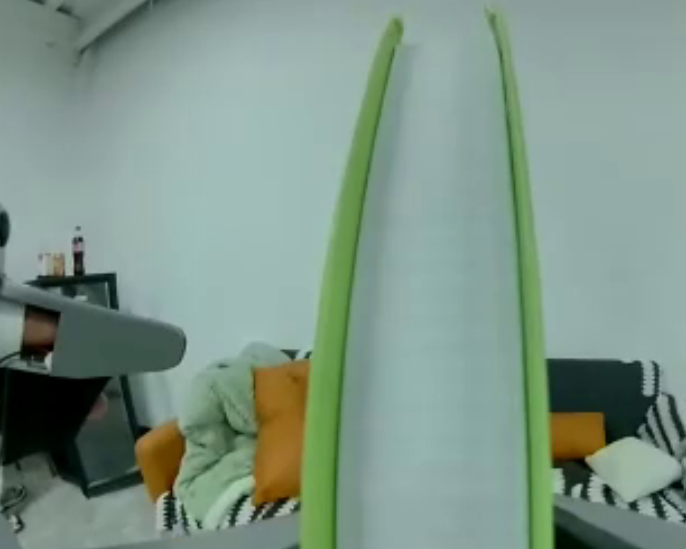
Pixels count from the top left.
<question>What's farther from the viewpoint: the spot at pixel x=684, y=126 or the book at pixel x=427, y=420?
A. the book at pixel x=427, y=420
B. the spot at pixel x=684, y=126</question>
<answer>B</answer>
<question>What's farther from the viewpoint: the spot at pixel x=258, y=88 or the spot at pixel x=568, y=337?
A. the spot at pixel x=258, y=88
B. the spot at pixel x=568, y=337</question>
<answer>A</answer>
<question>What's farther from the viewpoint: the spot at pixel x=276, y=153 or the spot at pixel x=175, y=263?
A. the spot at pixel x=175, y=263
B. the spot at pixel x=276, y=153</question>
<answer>A</answer>
